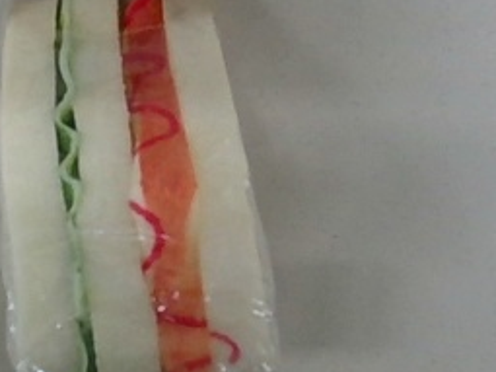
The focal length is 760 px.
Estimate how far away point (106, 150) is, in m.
0.144
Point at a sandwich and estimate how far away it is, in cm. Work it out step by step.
Location: (131, 318)
Endpoints: (6, 303), (272, 286)
Size in pixels = sqrt((272 - 6)^2 + (303 - 286)^2) = 267 px
Actual size: about 4.8 cm
Distance from the camera = focal length * actual size / size in pixels = 760 * 4.8 / 267 = 13.7 cm
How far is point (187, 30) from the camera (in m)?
0.162
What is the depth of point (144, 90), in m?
0.152
